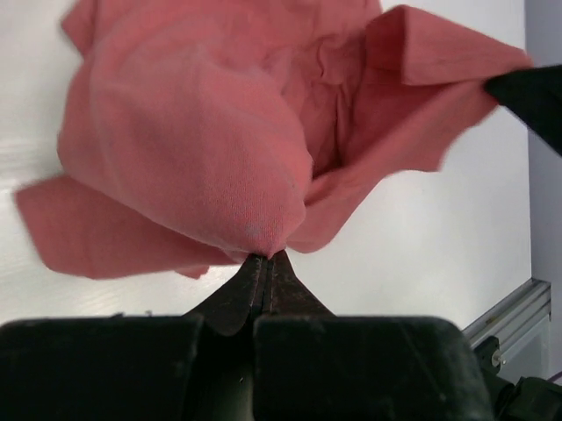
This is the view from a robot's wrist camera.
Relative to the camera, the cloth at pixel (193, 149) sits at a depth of 6 inches.
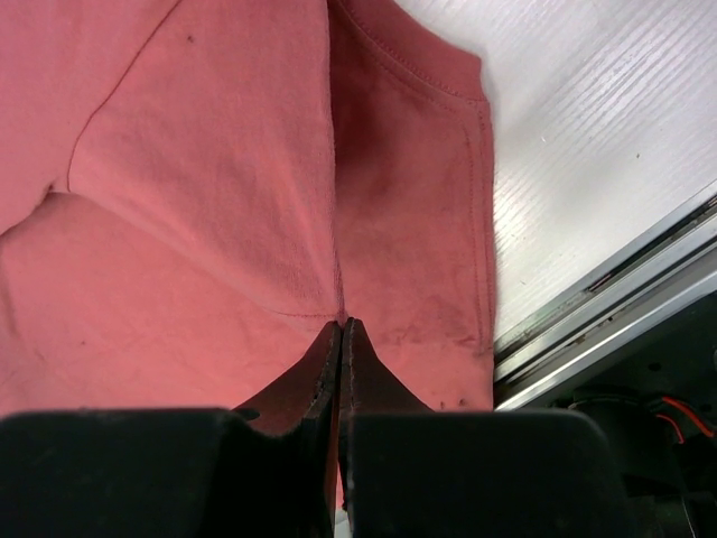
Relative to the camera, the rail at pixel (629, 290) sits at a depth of 10 inches.
